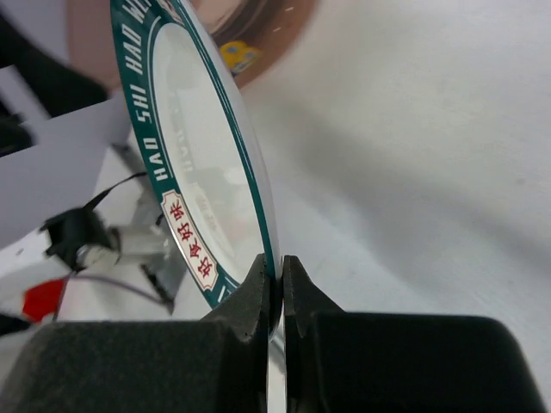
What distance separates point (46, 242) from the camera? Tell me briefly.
Somewhere near 45.0 cm.
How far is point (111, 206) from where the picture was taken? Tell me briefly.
71.8 cm, roughly.
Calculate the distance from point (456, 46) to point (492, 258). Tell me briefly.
About 18.1 cm.
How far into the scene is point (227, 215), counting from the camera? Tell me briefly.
Depth: 21.3 cm.
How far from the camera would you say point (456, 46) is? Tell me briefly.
Looks like 28.8 cm.
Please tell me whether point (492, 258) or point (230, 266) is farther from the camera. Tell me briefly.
Looks like point (492, 258).
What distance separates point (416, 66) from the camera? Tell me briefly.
Approximately 31.0 cm.
